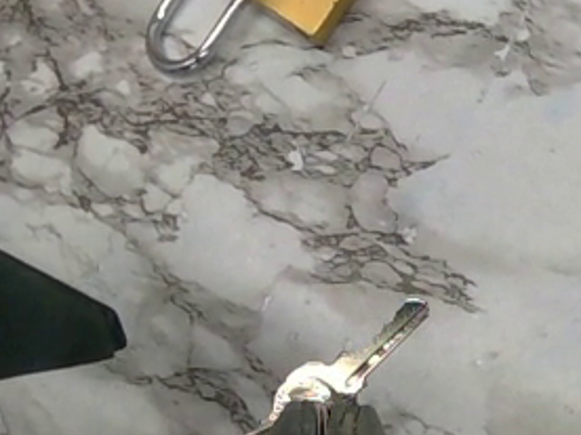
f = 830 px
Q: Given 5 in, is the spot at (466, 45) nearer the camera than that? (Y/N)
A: N
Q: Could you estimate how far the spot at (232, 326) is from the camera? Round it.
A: around 12 in
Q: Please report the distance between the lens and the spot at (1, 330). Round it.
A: around 9 in
